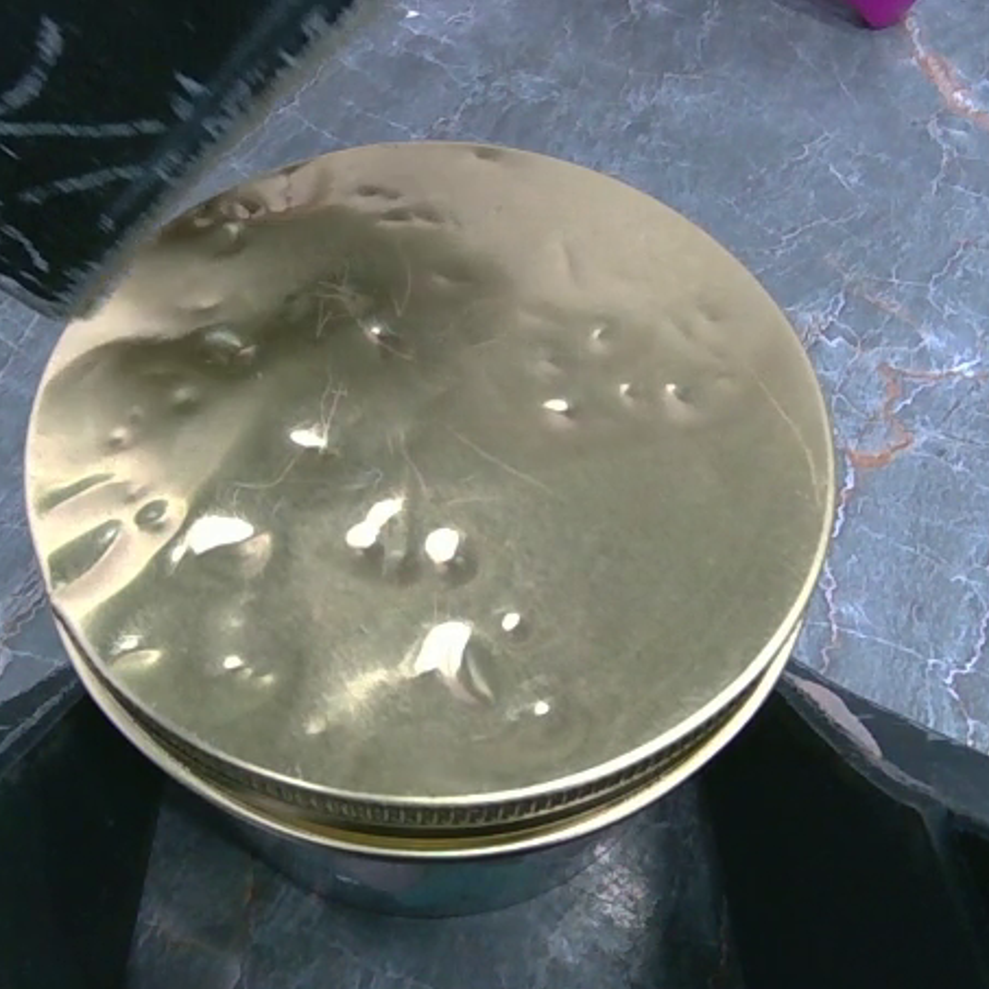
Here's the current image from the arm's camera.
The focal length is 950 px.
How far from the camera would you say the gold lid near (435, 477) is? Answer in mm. 90mm
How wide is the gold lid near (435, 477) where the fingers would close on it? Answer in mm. 77mm
